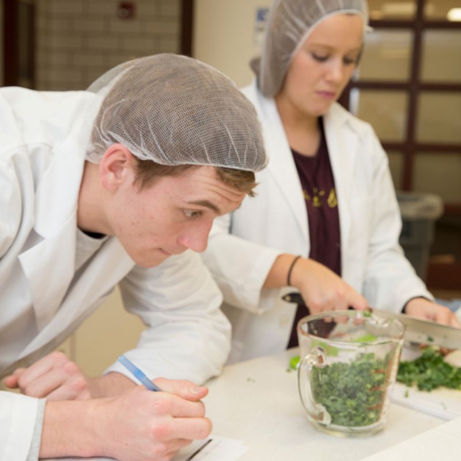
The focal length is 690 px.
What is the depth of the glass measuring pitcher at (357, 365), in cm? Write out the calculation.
Opposite edges: (350, 310), (350, 436)
True span ≈ 19.8 cm
Apparent span = 436 - 310 = 126 px
Depth = focal length * true span / apparent span = 690 * 19.8 / 126 = 108.4 cm
